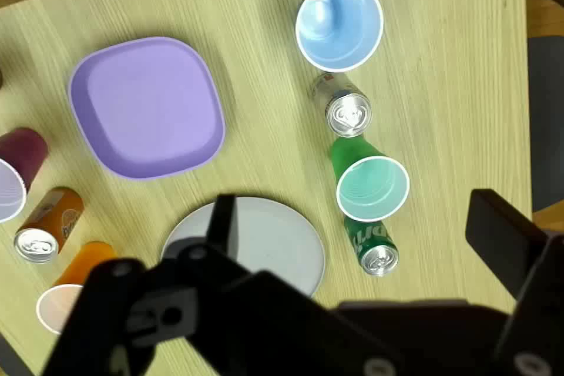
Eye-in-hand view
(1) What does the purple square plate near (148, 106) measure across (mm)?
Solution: Approximately 185 millimeters.
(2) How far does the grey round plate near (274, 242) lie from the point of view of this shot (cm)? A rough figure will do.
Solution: Approximately 69 centimeters.
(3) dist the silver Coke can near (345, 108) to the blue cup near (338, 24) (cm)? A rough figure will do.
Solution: Approximately 13 centimeters.
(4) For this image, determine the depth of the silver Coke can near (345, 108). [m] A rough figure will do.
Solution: Approximately 0.50 meters.
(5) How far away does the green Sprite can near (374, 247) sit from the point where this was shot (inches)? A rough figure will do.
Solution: Approximately 23 inches.
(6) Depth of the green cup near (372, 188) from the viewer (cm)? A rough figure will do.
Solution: Approximately 59 centimeters.
